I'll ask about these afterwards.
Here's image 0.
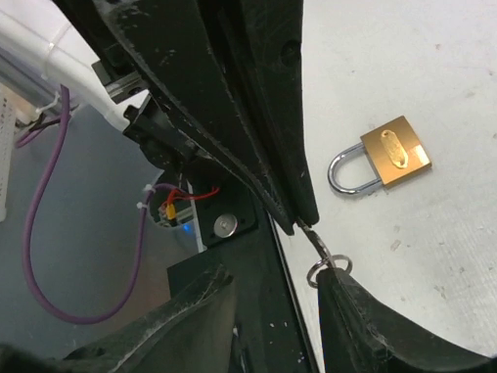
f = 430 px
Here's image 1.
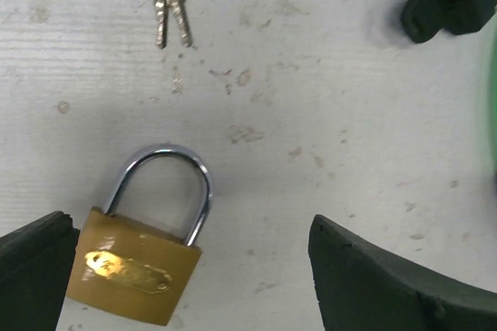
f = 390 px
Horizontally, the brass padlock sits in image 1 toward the left.
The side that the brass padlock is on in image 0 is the right.
